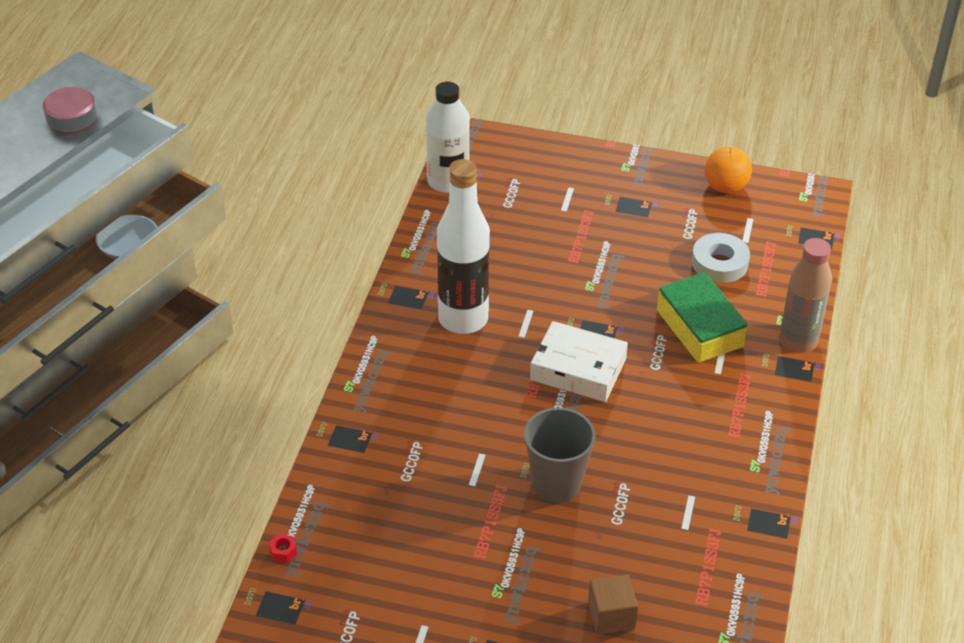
Operator: From where this photo was taken, how far away is the bottle seen at (806, 298)?
Robot: 1.87m
Operator: From where this photo was taken, how far away is the block seen at (612, 604)?
Robot: 1.63m
Operator: From where this photo was taken, how far away is point (511, 28)?
Robot: 3.81m
Operator: From where this photo was taken, how far away is the cup seen at (558, 443)?
Robot: 1.79m
Operator: From where this photo was taken, how far away is point (710, 238)?
Robot: 2.05m
Operator: From where this photo was taken, how far away is point (501, 638)?
Robot: 1.65m
Operator: The block seen at (612, 604) is how far from the cup seen at (558, 443)?
Robot: 0.22m
Operator: What's the camera's distance to point (844, 224)?
Robot: 2.10m
